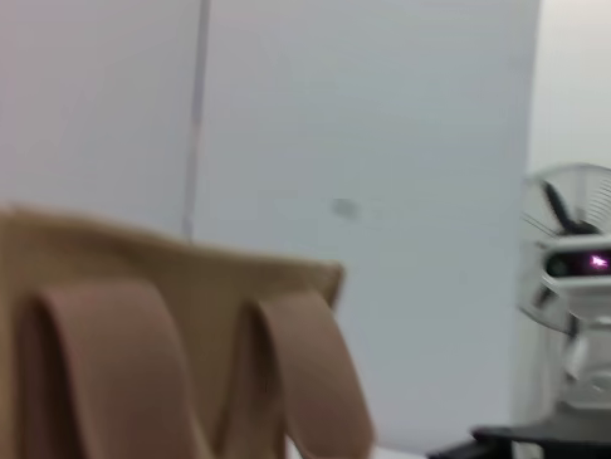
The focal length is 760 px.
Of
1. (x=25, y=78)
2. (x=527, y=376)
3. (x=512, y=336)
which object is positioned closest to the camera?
(x=25, y=78)

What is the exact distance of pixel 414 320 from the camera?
0.91m

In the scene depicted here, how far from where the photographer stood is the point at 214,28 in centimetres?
99.7

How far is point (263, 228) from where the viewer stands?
97.7 centimetres

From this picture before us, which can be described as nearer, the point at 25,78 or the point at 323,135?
the point at 25,78

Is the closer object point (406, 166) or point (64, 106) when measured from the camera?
point (64, 106)

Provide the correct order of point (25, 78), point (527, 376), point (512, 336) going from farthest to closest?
point (527, 376) > point (512, 336) > point (25, 78)

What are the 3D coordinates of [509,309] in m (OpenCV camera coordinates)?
(0.234, 0.092, 0.872)

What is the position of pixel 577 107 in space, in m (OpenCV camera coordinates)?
(0.844, -0.379, 2.361)

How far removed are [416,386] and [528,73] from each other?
386 mm

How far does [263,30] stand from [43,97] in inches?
13.62

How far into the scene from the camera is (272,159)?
3.192 feet

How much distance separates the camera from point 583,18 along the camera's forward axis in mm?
2342

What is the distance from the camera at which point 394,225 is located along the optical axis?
91.8 cm

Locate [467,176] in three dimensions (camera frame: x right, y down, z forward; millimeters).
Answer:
(189, -62, 888)

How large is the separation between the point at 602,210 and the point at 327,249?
175.3 centimetres

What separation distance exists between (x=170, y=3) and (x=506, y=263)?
497 mm

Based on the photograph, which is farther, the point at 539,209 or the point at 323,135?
the point at 539,209

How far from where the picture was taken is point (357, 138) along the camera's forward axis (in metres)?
0.93

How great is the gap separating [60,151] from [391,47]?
0.40 meters

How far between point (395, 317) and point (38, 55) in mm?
485

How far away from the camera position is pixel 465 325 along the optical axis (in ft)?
2.91

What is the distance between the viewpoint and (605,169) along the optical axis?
243.0 centimetres
